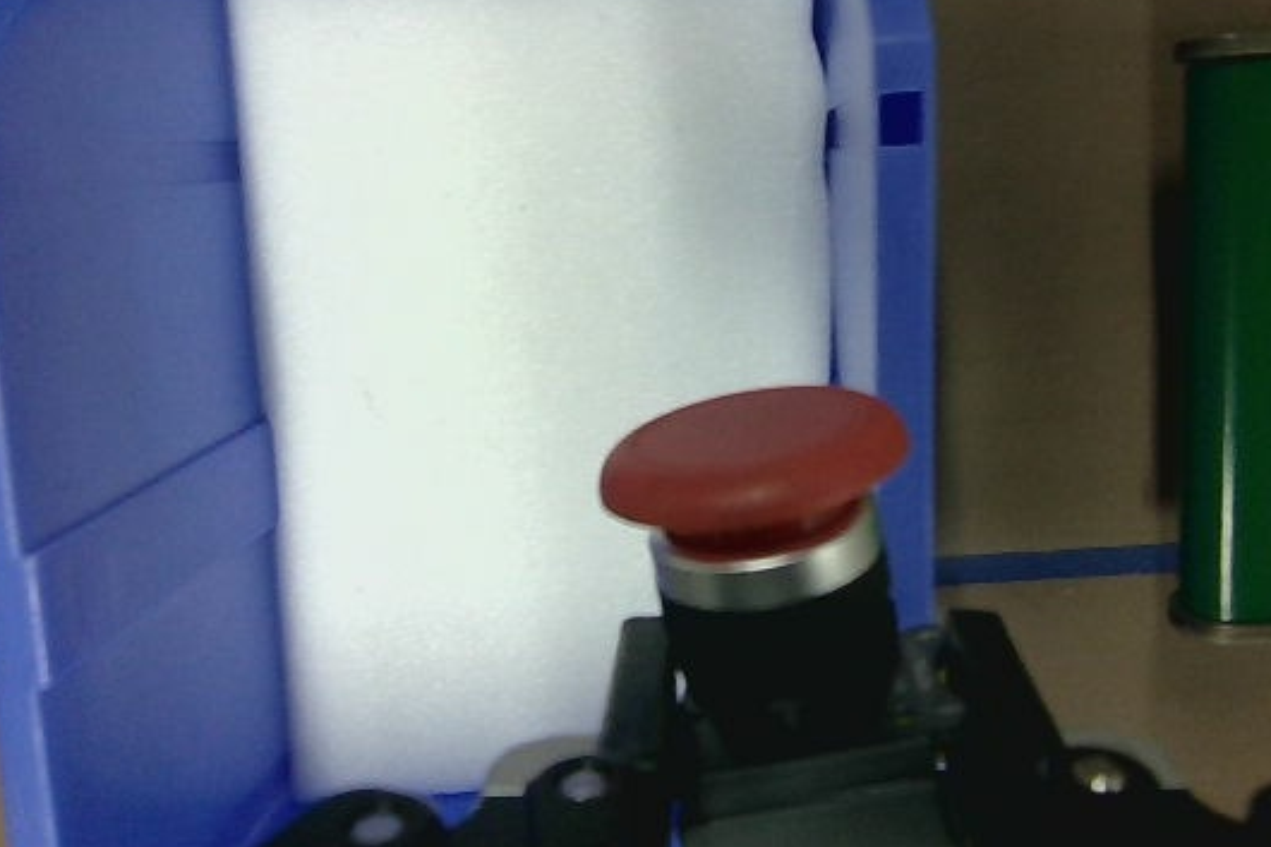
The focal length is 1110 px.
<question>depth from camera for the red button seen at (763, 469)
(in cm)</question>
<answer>About 13.8cm.</answer>
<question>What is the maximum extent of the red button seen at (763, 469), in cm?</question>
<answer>My estimate is 4.0cm.</answer>
